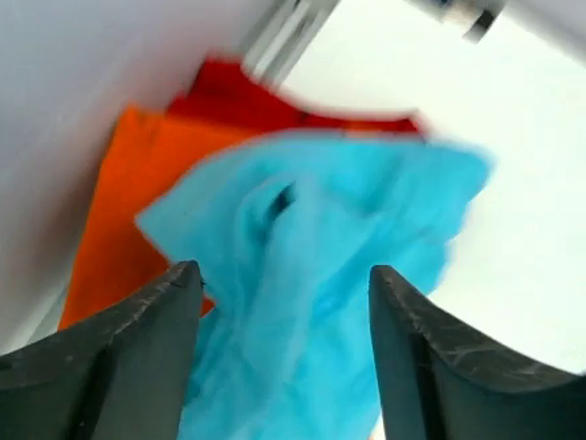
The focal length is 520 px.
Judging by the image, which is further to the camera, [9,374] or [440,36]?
[440,36]

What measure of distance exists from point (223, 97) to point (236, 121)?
0.021 meters

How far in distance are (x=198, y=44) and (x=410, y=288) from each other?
276 mm

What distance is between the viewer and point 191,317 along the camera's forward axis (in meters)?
0.143

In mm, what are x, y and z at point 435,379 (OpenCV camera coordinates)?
(21, 24, 77)

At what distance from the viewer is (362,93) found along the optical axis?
390 millimetres

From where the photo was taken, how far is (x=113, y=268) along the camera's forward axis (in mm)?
294

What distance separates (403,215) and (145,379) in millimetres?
208

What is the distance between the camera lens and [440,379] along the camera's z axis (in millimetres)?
73

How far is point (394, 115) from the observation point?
38.6cm

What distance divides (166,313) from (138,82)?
220 mm

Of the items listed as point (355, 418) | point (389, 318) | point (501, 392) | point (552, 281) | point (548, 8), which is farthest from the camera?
point (548, 8)

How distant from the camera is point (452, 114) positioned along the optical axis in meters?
0.392

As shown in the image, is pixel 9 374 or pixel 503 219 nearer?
pixel 9 374

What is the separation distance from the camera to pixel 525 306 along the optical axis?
14.77 inches

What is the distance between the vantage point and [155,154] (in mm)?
303

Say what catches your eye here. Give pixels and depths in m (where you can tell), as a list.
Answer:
- orange t-shirt (119, 199): 0.297 m
- teal t-shirt (325, 212)

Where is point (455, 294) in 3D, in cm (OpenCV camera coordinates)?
(11.7, 5.4, 37.4)
